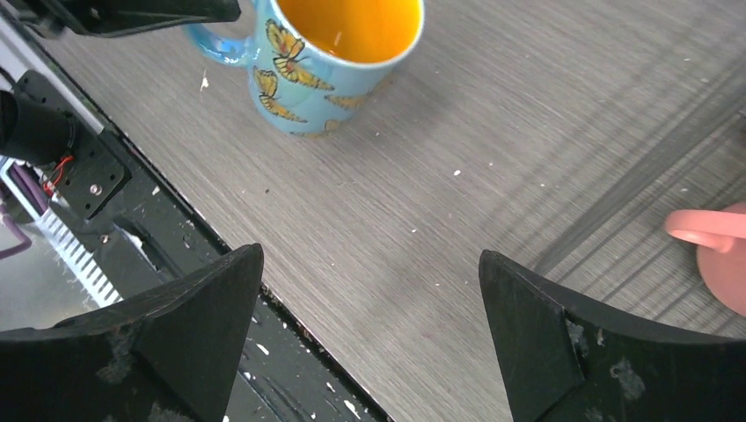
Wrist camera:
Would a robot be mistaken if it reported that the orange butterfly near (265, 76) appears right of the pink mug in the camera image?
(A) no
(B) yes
(B)
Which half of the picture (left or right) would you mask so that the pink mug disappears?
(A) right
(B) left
(A)
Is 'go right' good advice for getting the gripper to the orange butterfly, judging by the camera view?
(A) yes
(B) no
(B)
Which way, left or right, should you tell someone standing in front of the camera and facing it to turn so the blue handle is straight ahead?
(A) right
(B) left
(A)
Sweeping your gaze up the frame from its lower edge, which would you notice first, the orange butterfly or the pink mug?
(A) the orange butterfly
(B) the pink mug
(B)
